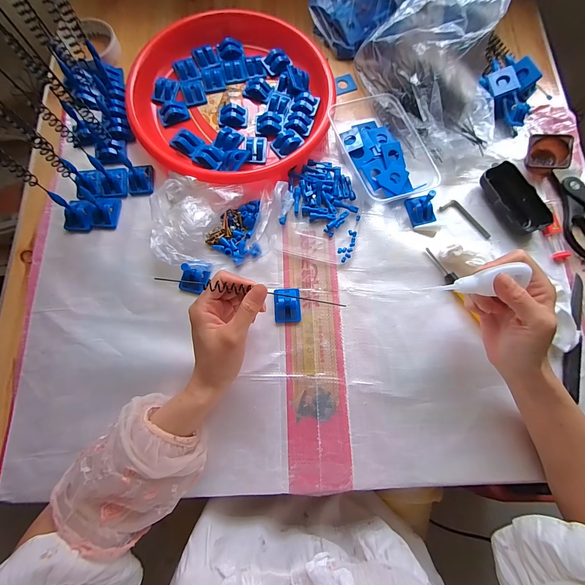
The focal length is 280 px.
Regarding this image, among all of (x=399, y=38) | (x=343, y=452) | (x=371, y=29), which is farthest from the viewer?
(x=371, y=29)

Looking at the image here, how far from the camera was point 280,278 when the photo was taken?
386 mm

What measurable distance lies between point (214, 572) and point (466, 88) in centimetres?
70.6

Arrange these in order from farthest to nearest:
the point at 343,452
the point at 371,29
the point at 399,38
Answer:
the point at 371,29 > the point at 399,38 > the point at 343,452

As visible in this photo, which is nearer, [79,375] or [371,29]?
[79,375]

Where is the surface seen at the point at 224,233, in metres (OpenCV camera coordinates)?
(-0.094, -0.081, 0.390)

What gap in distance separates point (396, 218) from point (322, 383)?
0.259m

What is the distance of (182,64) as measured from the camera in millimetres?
453

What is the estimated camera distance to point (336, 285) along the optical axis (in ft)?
1.257

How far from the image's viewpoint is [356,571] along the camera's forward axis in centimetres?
28.6

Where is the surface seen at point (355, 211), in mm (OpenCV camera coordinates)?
(90, -117, 405)

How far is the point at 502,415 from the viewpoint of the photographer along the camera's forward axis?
1.157 feet

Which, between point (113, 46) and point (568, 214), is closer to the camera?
point (568, 214)

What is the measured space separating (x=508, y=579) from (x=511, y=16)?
846 mm

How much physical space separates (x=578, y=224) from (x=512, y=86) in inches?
8.94

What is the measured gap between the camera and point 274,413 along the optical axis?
0.343 meters

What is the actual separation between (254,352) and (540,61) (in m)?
0.691

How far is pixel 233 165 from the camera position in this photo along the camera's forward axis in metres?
0.404

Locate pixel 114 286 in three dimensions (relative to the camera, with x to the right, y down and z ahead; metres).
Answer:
(-0.236, -0.009, 0.373)

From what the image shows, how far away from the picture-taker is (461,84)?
0.439 metres

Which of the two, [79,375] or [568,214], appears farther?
[568,214]

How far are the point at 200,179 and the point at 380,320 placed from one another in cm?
31.0

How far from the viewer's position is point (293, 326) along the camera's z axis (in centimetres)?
37.0
